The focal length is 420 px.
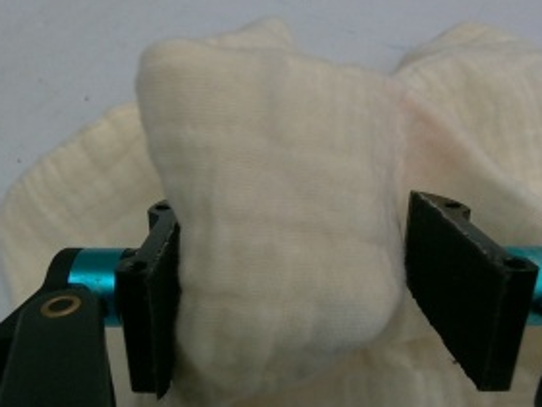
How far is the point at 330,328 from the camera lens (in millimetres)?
73

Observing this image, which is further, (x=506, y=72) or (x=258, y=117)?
(x=506, y=72)

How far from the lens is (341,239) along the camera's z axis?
7.9cm

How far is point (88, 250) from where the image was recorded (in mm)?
79

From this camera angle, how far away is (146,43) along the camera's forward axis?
196mm

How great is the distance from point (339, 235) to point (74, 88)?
0.509 ft

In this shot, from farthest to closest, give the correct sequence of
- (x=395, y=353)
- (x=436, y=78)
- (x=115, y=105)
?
(x=115, y=105) → (x=436, y=78) → (x=395, y=353)

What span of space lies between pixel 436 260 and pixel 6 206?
147mm

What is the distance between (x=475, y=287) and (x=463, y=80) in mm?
75

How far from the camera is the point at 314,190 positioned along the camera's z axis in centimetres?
8.1

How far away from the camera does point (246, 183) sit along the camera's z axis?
0.256 ft

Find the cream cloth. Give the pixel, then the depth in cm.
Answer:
(285, 239), 7.6 cm

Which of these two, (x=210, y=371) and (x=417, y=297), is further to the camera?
(x=417, y=297)

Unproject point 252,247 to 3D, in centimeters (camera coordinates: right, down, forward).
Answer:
(-0.3, 0.8, 7.5)

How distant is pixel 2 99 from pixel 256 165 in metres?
0.159

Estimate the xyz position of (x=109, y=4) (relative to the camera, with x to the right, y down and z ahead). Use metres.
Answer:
(-0.083, -0.102, 0.213)

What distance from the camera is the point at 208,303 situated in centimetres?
7.4

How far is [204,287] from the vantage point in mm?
74
